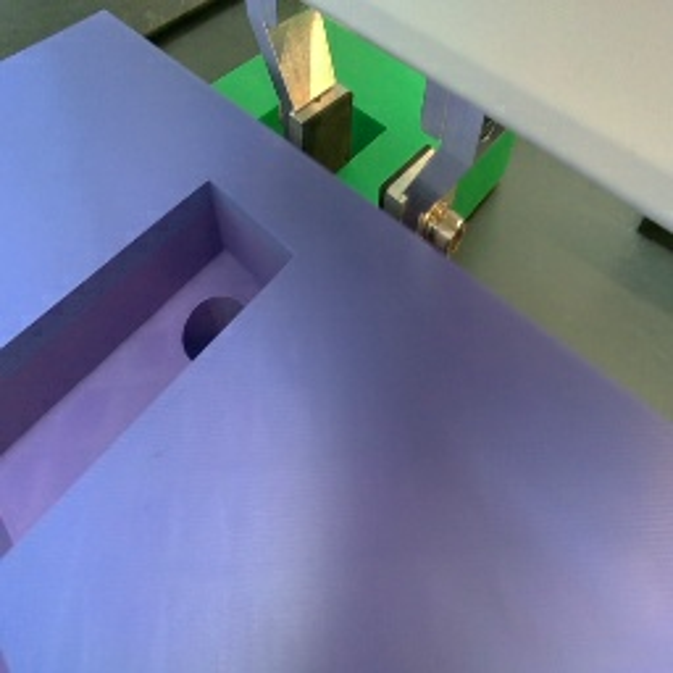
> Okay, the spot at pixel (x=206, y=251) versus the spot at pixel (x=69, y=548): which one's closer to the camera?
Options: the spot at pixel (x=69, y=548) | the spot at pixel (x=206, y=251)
the spot at pixel (x=69, y=548)
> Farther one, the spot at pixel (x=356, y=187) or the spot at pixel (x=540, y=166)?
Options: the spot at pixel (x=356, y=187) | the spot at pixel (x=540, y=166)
the spot at pixel (x=540, y=166)
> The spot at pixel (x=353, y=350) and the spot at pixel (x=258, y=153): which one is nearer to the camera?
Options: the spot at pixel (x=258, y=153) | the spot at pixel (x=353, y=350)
the spot at pixel (x=353, y=350)
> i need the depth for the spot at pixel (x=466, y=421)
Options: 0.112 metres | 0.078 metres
0.078 metres
